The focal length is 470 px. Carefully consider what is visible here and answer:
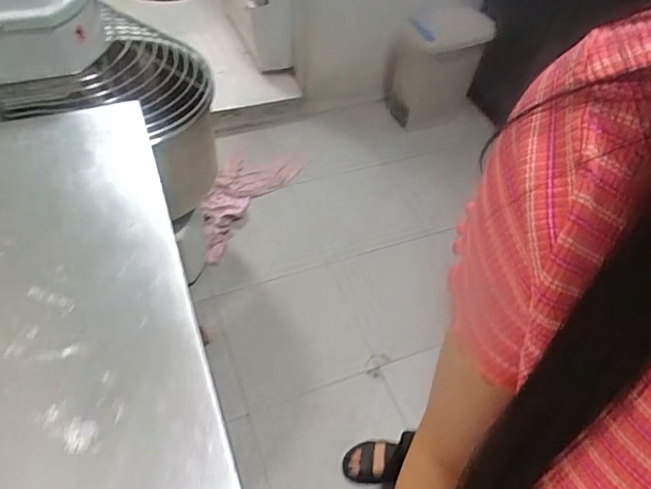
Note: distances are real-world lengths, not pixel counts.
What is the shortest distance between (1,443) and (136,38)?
118.3 centimetres

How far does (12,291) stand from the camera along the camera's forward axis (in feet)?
1.895

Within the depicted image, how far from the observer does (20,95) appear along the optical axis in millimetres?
911

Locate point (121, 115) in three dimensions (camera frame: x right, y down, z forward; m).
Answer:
(-0.366, -0.231, 0.849)

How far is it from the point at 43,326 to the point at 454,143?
1796 mm

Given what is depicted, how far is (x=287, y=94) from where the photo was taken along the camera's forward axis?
7.234 feet

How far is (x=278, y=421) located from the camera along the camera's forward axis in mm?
1318

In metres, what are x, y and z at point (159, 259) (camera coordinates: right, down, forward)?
(-0.218, 0.020, 0.623)

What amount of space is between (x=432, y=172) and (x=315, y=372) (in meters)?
1.029

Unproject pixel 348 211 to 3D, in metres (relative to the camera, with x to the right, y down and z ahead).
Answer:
(0.089, -0.128, 1.856)

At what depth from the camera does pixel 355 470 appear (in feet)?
3.929

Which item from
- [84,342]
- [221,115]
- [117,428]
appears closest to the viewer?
[117,428]

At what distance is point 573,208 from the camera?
0.582 ft

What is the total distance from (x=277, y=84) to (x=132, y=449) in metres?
1.939

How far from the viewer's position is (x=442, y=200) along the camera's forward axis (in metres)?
1.988

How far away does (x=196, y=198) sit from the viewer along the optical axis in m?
1.315

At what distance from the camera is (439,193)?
1.994 meters

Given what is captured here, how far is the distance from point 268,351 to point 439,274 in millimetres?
615

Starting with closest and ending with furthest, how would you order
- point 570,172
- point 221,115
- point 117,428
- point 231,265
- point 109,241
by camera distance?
point 570,172, point 117,428, point 109,241, point 231,265, point 221,115

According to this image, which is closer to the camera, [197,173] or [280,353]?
[197,173]

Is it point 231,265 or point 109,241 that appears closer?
point 109,241

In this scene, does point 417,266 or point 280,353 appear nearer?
point 280,353

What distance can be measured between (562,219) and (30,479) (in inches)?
20.09
